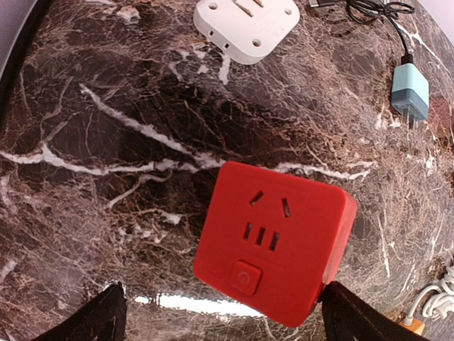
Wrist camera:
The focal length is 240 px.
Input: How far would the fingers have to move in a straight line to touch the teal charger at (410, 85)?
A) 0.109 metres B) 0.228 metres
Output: B) 0.228 metres
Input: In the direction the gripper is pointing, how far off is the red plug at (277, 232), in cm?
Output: 1.3 centimetres.
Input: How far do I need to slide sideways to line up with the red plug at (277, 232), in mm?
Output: Right: 20 millimetres.
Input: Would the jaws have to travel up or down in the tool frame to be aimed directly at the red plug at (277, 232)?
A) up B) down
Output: A) up
